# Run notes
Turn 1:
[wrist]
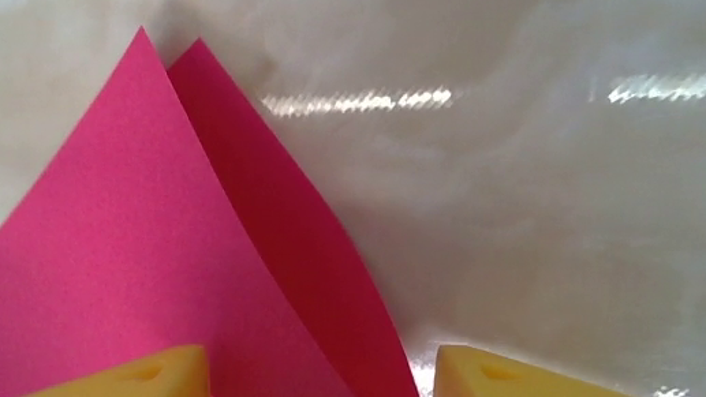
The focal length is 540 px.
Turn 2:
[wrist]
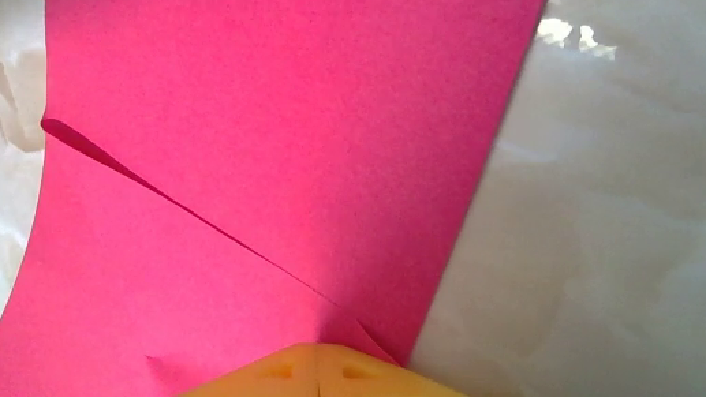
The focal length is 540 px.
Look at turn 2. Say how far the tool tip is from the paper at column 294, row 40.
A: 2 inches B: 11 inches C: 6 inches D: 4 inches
A
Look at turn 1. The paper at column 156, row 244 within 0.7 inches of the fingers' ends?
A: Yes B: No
B
